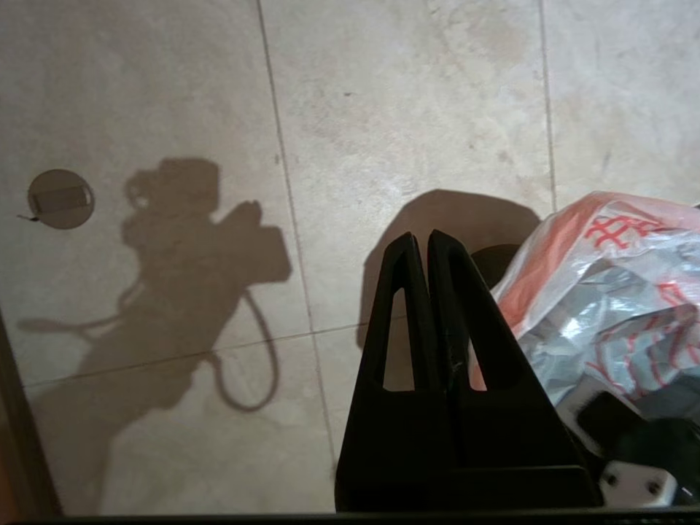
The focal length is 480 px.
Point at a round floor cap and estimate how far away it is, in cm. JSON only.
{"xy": [60, 199], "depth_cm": 47.4}
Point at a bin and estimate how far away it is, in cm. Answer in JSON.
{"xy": [494, 261], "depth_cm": 56.1}
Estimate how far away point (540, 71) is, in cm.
54.2
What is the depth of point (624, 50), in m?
0.554
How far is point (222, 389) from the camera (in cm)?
53.4
